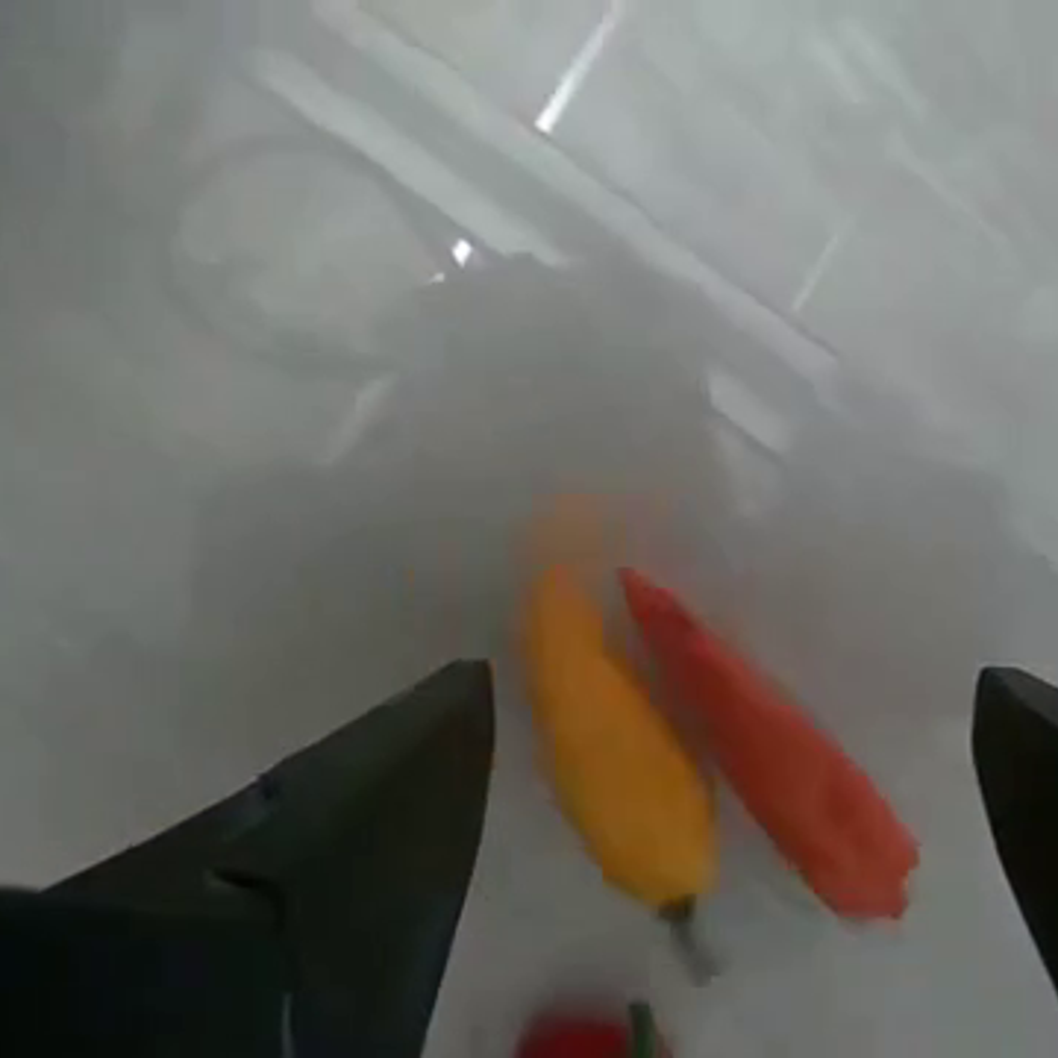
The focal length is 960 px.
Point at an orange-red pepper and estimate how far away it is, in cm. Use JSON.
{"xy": [783, 792], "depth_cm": 12.1}
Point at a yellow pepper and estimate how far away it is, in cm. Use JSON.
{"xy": [603, 756], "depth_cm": 11.2}
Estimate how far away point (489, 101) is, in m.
0.116
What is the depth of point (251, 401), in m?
0.120
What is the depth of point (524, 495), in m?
0.125
